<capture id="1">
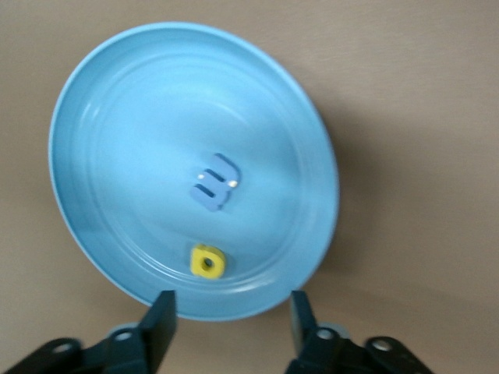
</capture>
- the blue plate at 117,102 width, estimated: 0.192 meters.
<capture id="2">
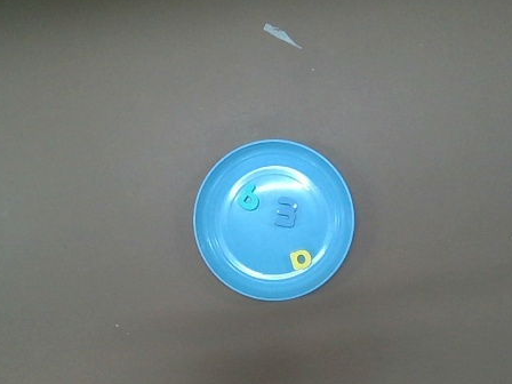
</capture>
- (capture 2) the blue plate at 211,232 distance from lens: 0.556 meters.
